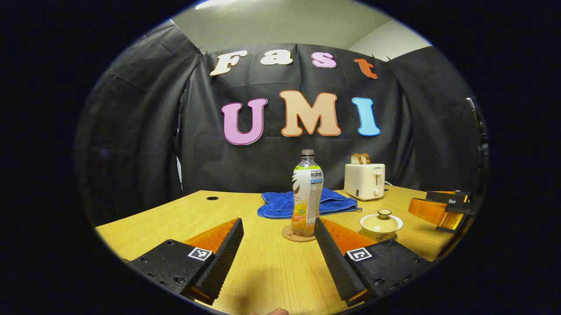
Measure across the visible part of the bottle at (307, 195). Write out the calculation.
Actual span: about 5.5 cm
Edge pixels: (293, 193), (321, 198)
Span in pixels = sqrt((321 - 293)^2 + (198 - 193)^2) = 28 px
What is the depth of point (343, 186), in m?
0.723
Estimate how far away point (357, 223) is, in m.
0.295
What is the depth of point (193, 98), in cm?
69.4
